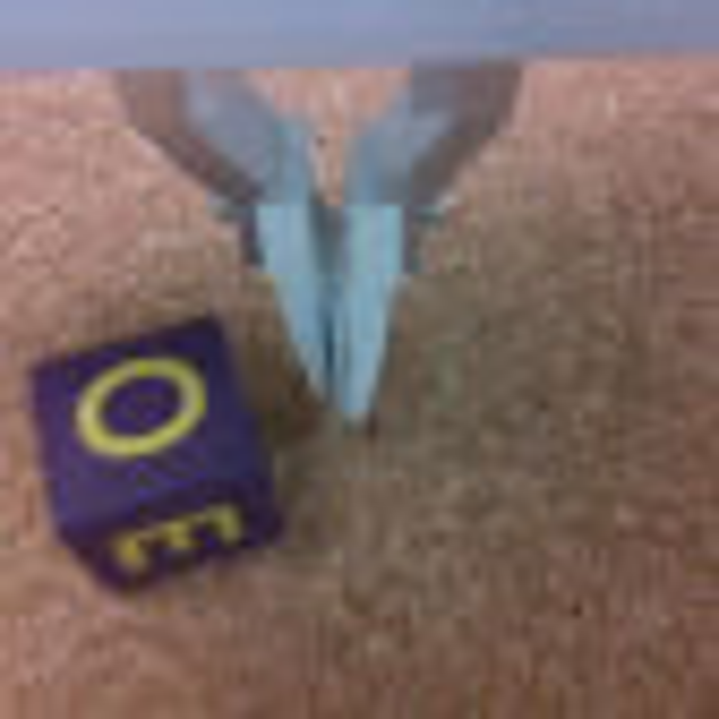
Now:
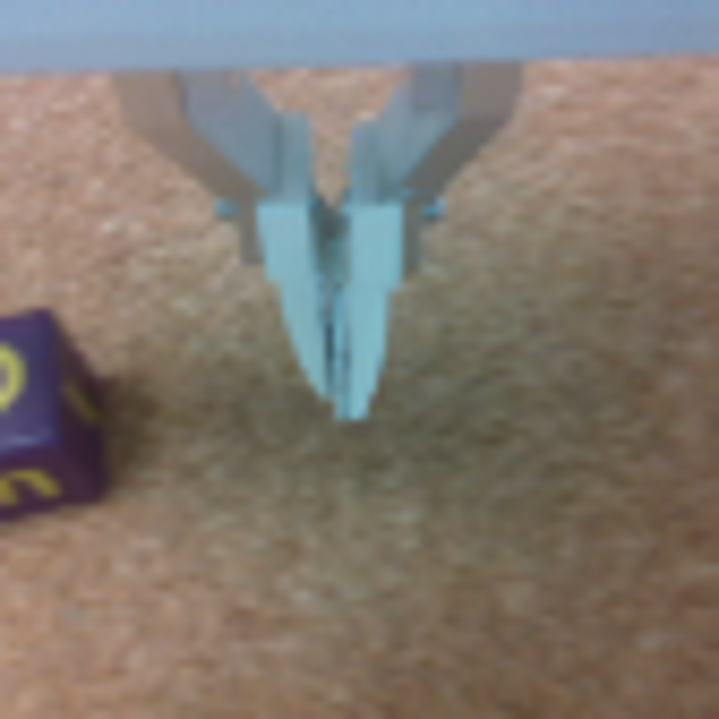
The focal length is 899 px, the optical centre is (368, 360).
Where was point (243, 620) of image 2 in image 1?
out of view
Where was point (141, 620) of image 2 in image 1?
out of view
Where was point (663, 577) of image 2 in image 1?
out of view
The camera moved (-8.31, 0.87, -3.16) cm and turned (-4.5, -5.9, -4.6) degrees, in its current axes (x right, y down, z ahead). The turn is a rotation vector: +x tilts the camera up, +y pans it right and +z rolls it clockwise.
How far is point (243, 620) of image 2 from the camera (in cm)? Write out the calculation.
In image 1: out of view, so can't triangulate
Depth ≈ 19.4 cm
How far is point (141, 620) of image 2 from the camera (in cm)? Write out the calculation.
In image 1: out of view, so can't triangulate
Depth ≈ 19.6 cm
